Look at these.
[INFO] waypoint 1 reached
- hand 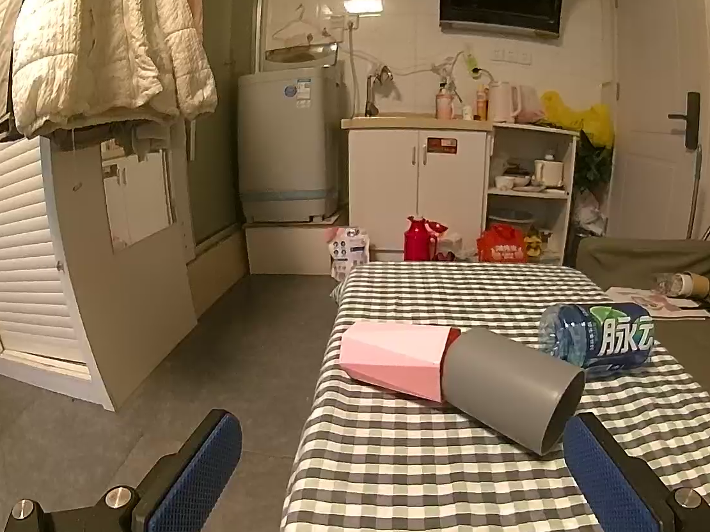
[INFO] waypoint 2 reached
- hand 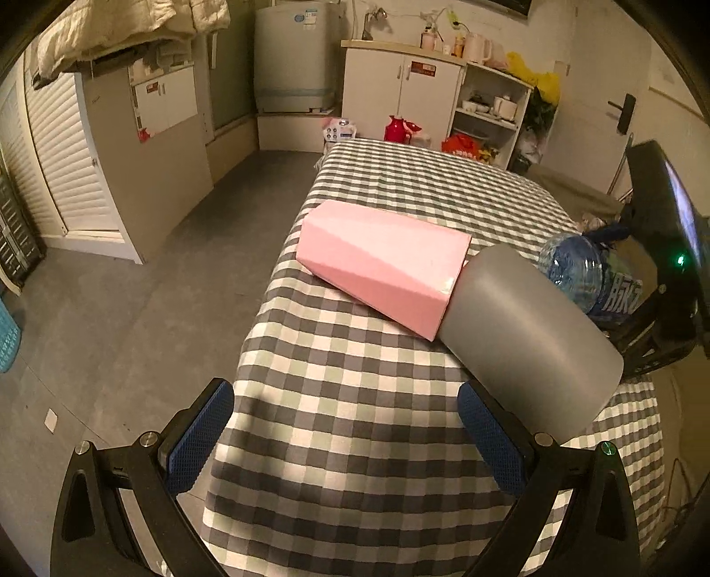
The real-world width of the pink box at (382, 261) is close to 53 millimetres.
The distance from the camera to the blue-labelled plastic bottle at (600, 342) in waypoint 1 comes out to 329 millimetres.
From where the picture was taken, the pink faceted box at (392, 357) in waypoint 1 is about 315 millimetres away.
